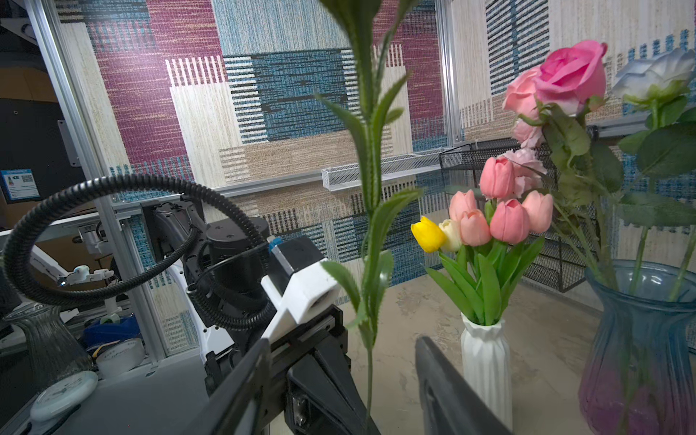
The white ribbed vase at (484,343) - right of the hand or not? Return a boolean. true
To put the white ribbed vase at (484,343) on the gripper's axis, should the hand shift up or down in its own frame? down
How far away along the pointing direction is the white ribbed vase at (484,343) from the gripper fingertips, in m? around 0.16 metres
